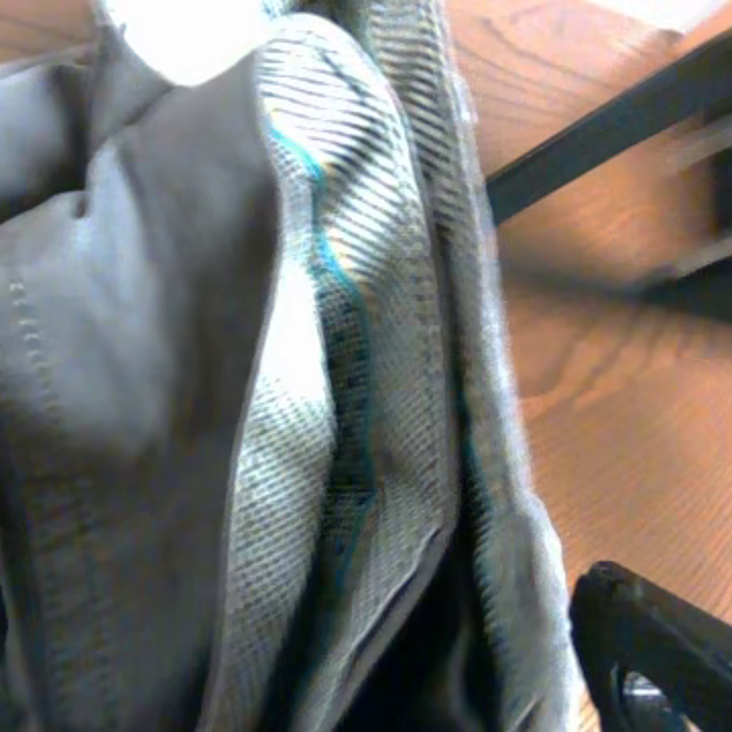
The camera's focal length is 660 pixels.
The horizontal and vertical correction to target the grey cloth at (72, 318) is 6.0 centimeters to the left and 0.5 centimeters up.
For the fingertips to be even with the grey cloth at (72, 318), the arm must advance 9.6 centimeters.
